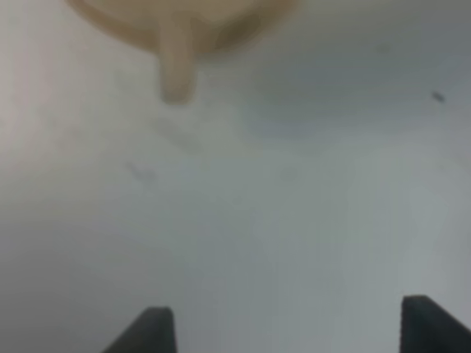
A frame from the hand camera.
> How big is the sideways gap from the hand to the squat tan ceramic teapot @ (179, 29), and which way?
3.3 cm to the left to line up with the squat tan ceramic teapot @ (179, 29).
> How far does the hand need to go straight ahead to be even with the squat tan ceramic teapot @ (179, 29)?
Roughly 11.2 cm ahead of the tips.
